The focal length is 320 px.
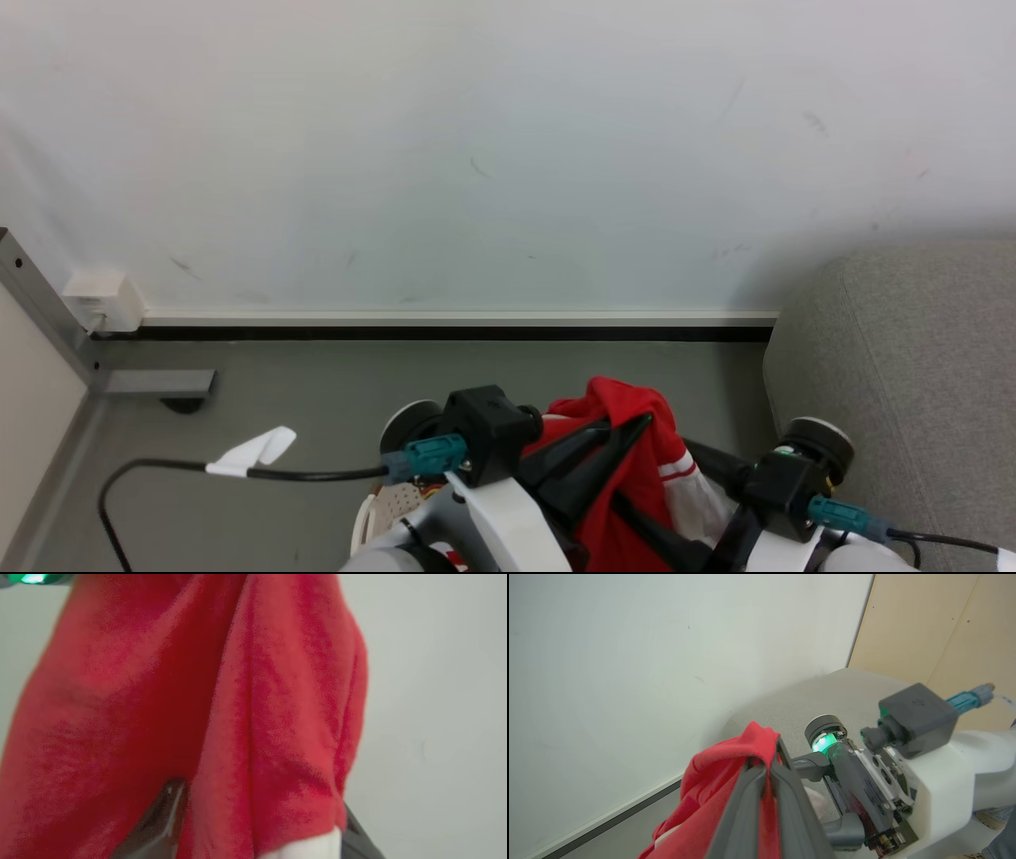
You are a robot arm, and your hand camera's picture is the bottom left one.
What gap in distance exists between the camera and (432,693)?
0.498 metres

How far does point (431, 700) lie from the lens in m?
0.499

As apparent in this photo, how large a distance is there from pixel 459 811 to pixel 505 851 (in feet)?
0.276

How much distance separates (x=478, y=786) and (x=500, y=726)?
3.74 inches

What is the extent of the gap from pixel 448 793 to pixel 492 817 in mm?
70

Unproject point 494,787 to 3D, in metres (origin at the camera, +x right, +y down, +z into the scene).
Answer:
(0.361, 0.105, 0.454)

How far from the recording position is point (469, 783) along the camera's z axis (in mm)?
473

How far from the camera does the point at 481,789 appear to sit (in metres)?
0.464

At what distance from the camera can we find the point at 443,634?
0.487m

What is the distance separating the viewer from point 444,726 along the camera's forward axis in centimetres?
49.1

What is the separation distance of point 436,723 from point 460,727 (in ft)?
0.110

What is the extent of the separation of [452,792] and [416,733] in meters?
0.110

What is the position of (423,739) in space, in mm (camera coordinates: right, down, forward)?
(273, 37, 506)

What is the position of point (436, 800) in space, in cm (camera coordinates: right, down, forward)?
(29.8, 13.5, 49.7)

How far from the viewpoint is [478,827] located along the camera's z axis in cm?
46.4

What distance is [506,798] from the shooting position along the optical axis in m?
0.444

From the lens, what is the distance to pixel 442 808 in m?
0.494
